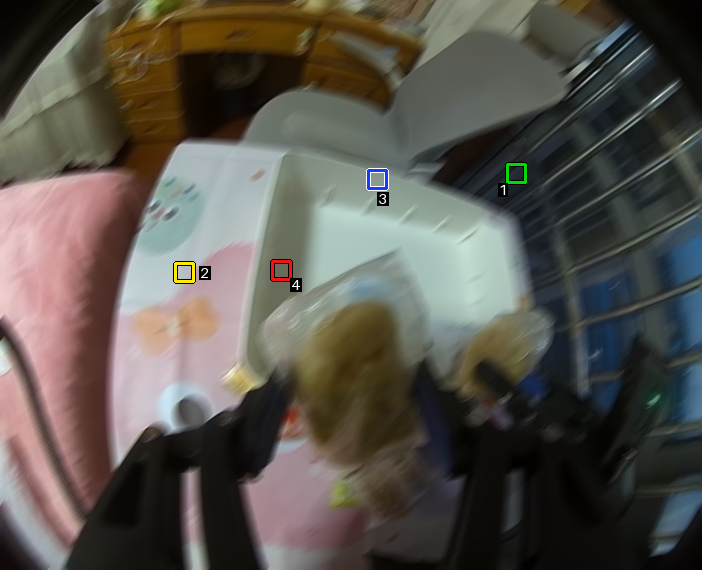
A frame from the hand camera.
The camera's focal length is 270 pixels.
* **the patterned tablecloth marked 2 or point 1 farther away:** point 1
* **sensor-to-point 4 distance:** 317 mm
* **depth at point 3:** 311 mm
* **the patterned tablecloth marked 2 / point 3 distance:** 263 mm
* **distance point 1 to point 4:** 697 mm
